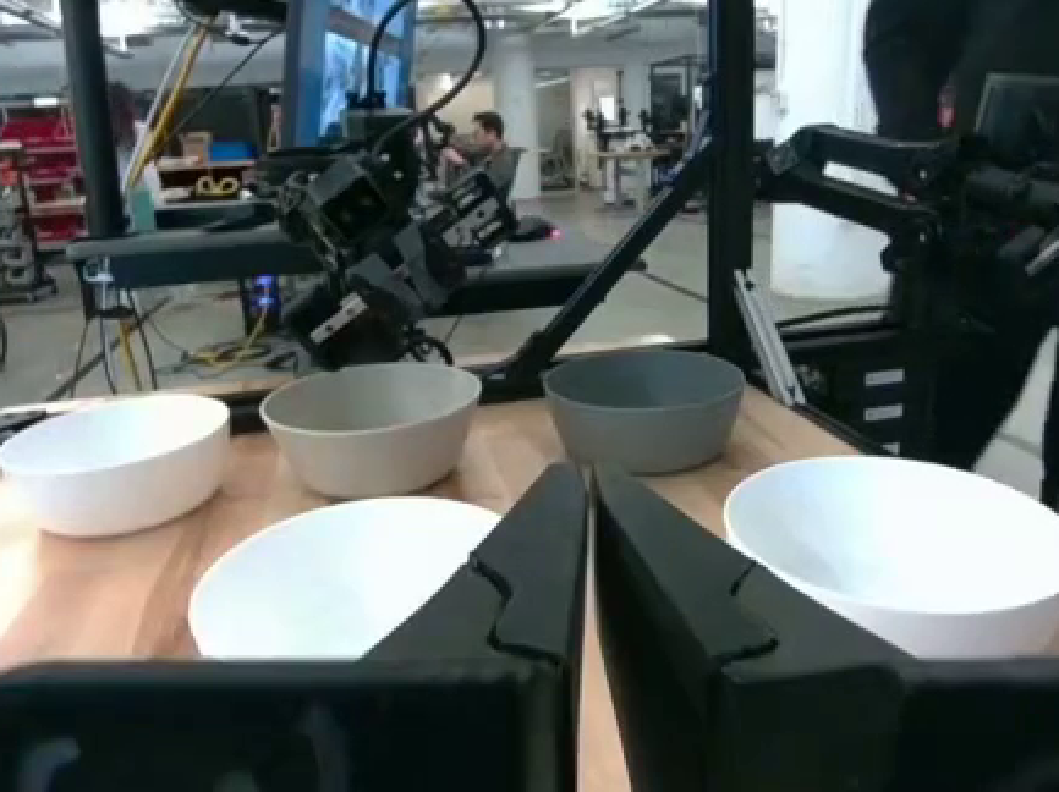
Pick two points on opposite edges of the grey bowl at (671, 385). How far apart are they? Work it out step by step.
Physical size ≈ 13.0 cm
Opposite edges: (551, 411), (737, 411)
Size in the image = 737 - 551 = 186 px
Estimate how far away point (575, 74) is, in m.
4.161
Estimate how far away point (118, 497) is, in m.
0.490
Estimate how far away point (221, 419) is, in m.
0.589
